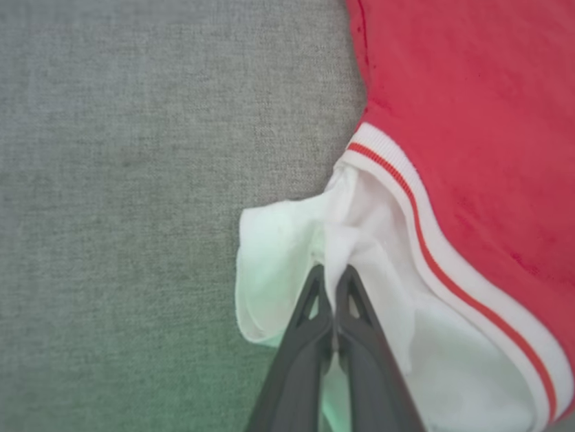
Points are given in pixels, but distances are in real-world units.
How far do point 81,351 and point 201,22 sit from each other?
12.4 centimetres

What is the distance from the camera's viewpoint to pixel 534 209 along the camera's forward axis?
0.13 metres

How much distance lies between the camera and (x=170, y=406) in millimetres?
111

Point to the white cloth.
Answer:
[285, 249]

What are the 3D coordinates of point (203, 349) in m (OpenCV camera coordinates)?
(-0.027, 0.043, 0.114)

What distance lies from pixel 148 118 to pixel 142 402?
95 mm

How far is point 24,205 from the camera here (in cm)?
11.9

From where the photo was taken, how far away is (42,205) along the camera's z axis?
12.0cm

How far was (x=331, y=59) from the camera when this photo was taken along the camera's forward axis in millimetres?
135

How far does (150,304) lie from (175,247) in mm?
20

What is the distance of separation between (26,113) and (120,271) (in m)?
0.07

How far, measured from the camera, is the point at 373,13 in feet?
0.47

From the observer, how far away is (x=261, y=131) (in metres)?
0.13

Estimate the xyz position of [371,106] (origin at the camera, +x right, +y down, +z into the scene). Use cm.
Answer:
(3.3, -4.3, 12.9)

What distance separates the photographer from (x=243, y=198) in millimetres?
123
